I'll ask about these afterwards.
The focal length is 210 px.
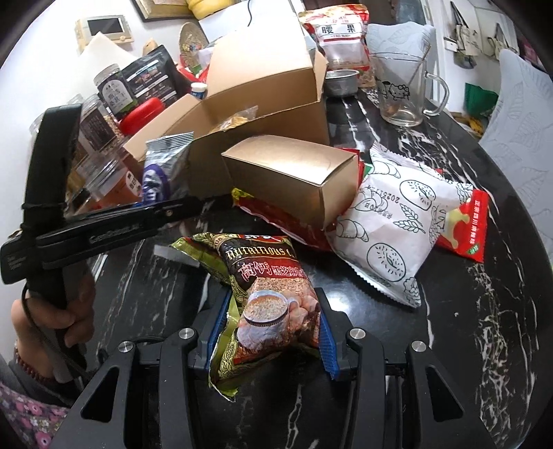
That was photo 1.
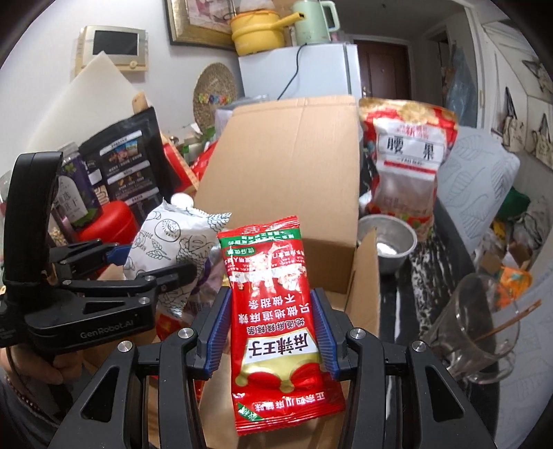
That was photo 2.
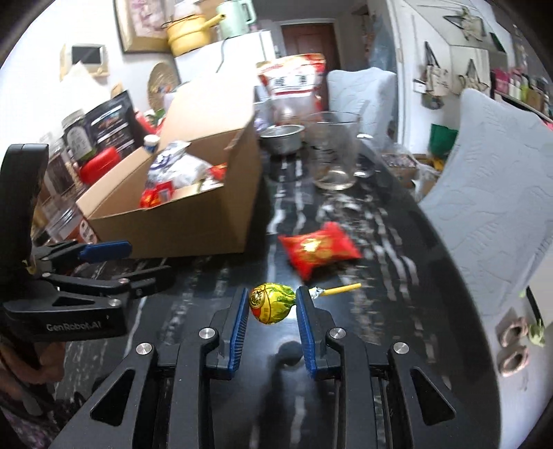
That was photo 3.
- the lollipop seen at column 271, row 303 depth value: 11.9 cm
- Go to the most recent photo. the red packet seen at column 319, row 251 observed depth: 19.5 cm
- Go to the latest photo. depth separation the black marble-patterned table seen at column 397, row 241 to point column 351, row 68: 221.3 cm
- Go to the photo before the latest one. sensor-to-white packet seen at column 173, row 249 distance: 15.4 cm
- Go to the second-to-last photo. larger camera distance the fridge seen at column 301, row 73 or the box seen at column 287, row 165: the fridge
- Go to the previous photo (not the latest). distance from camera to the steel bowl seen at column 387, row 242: 30.8 cm
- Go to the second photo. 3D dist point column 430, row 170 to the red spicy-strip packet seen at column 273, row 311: 30.9 cm
